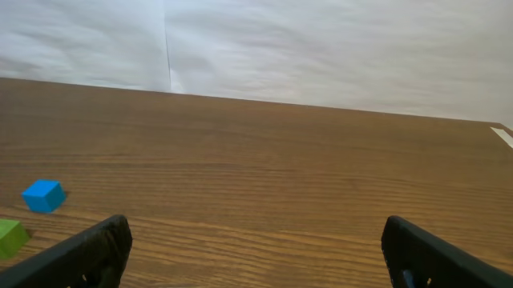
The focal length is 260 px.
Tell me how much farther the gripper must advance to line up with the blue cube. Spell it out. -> Sixteen centimetres.
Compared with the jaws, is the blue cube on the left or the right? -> Left.
